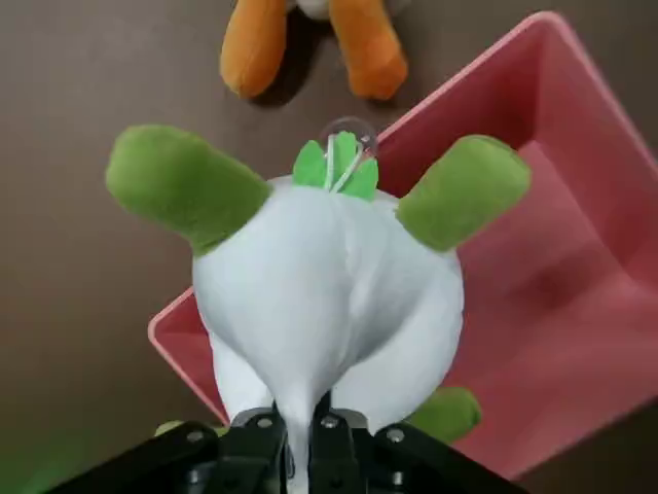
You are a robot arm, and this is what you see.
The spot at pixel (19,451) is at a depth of 16.5 in.
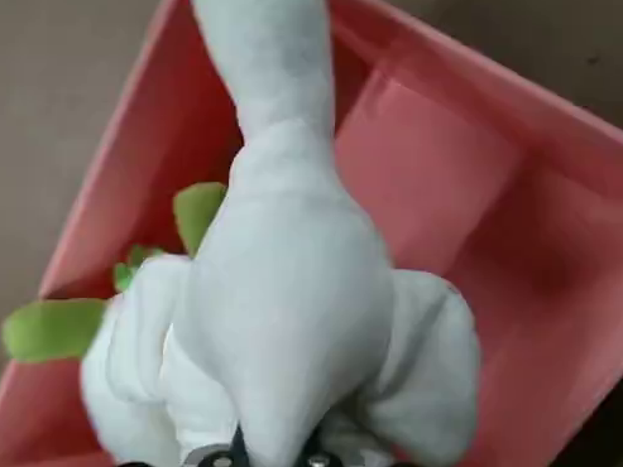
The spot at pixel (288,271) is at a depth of 5.4 in.
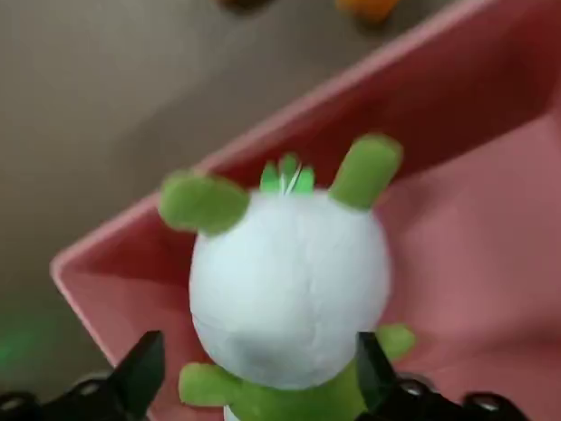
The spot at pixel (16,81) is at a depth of 12.3 in.
